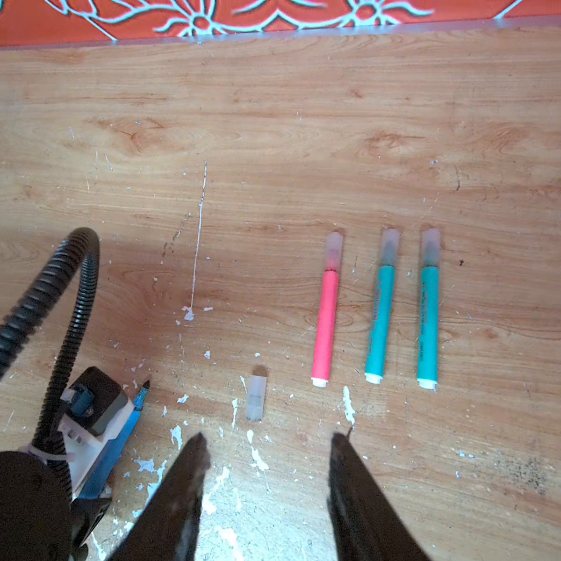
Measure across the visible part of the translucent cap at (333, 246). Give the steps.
Physical span ≈ 3.5 cm
Opposite edges: (331, 269), (335, 232)
Apparent span = √((335 - 331)² + (269 - 232)²) = 37 px
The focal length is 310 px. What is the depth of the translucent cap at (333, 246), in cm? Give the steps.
Depth = focal length × physical span / apparent span = 310 × 3.5 / 37 = 29.3 cm
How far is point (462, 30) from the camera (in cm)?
37.3
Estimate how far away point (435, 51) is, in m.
0.371
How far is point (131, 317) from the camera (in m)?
0.340
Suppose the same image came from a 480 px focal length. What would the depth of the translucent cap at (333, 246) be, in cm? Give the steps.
Depth = focal length × physical span / apparent span = 480 × 3.5 / 37 = 45.4 cm
